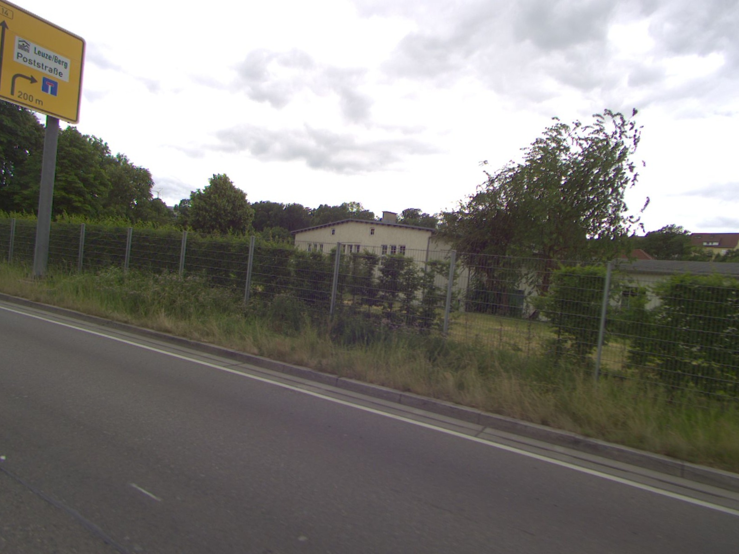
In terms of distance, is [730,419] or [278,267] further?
[278,267]

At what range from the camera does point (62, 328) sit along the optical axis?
8.43m

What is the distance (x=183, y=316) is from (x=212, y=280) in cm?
324

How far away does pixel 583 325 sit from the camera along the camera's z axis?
8090 mm

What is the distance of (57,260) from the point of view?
1521 centimetres

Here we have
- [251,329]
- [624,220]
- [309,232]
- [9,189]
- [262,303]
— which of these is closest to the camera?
[251,329]

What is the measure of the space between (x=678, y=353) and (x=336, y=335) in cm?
558

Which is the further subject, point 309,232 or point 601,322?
point 309,232

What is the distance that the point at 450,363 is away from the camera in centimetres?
742

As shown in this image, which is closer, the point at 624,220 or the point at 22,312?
the point at 22,312

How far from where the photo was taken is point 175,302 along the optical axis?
11.1 meters

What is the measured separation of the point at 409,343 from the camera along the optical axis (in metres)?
7.46

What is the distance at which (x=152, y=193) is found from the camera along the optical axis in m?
43.7

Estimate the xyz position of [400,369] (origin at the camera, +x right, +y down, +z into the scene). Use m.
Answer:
(0.47, 1.34, 6.80)

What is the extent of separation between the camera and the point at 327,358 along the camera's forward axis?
756cm

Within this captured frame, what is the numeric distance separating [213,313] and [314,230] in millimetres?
38060

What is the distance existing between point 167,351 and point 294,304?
306 cm

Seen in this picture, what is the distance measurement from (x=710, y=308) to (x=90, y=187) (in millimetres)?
39543

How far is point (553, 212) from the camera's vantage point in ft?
83.0

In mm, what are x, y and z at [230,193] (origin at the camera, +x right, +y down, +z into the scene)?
(-13672, -7898, 44772)

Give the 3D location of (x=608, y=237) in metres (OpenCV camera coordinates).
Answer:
(12.93, -2.02, 25.11)

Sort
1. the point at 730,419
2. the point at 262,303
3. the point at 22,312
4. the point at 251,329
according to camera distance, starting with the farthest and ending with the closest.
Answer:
the point at 262,303, the point at 22,312, the point at 251,329, the point at 730,419

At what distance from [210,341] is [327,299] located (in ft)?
11.2
